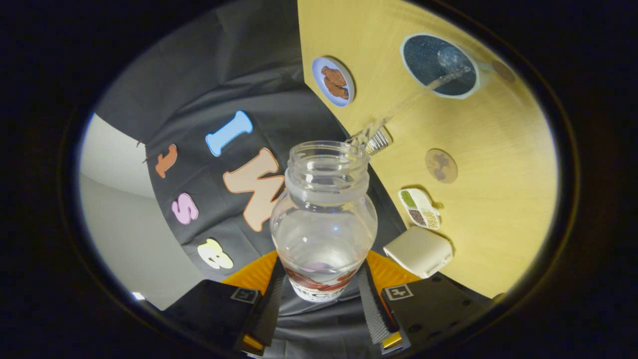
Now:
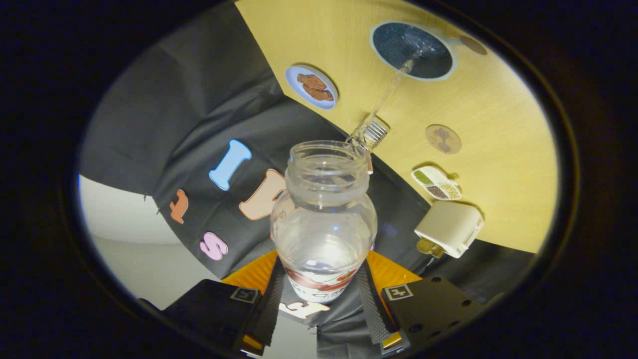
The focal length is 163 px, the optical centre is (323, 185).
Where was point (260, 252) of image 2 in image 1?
[229, 227]
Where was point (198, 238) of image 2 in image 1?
[173, 197]
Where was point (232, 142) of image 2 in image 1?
[238, 113]
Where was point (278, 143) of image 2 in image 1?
[281, 126]
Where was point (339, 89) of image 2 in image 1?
[357, 90]
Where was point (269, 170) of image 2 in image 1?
[263, 149]
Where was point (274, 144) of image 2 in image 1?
[277, 126]
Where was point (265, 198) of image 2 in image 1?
[251, 175]
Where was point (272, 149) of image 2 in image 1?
[274, 130]
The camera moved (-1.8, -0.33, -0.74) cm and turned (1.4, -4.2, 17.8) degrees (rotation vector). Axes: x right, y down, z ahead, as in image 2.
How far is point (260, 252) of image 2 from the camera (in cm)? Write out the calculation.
In image 1: (229, 227)
Lens distortion: too large to triangulate
Depth ≈ 81.2 cm
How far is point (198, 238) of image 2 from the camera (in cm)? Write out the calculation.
In image 1: (173, 197)
Lens distortion: too large to triangulate
Depth ≈ 83.9 cm
